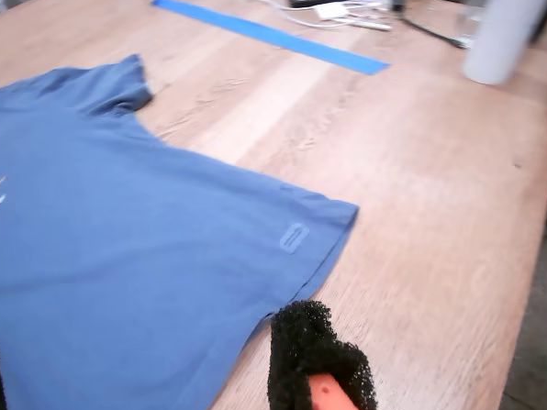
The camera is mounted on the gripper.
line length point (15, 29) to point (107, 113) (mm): 357
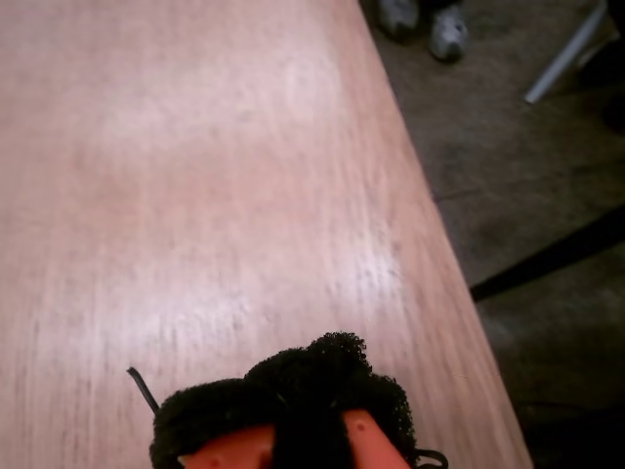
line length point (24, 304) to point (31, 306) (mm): 3
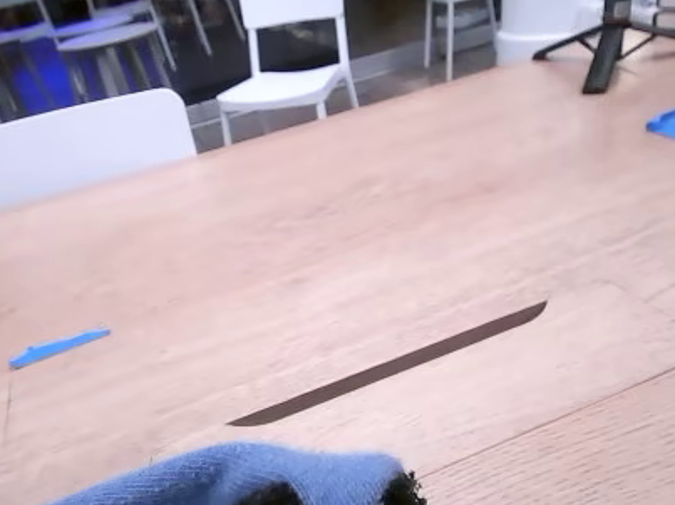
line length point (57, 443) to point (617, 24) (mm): 782
